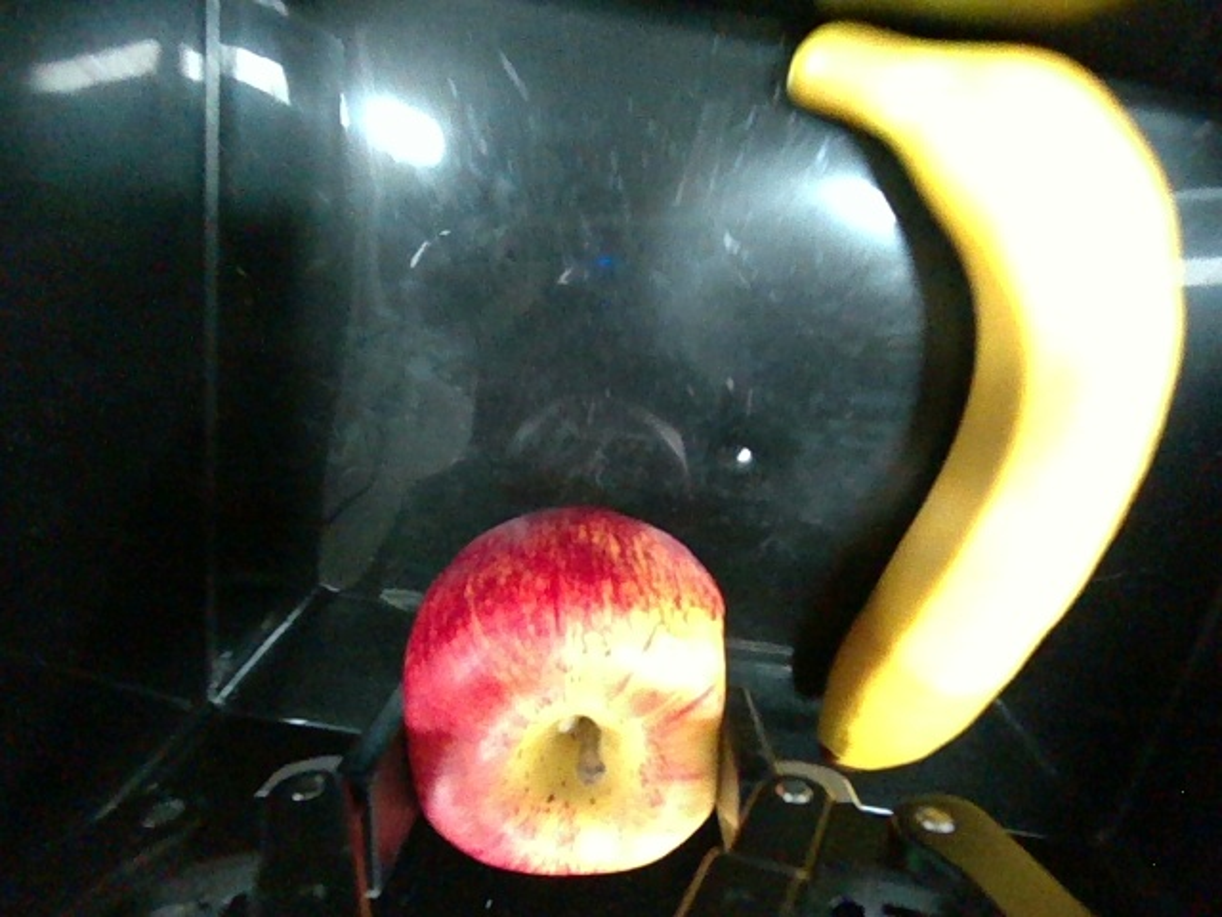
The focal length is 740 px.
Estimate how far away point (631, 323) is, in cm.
19.8
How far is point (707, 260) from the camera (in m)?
0.193
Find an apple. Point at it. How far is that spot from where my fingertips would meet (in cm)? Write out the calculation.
Where the fingertips would meet: pixel (570, 746), depth ≈ 16.4 cm
Apple: pixel (568, 686), depth ≈ 13.1 cm
Forward = object depth - fingertip depth = 13.1 - 16.4 = -3.3 cm
Right of the fingertips ≈ 0.2 cm
Down from the fingertips ≈ -2.3 cm
Distance = sqrt(forward^2 + right^2 + down^2) = sqrt((-3.3)^2 + 0.2^2 + (-2.3)^2) = 4.0 cm
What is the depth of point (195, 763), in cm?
21.9
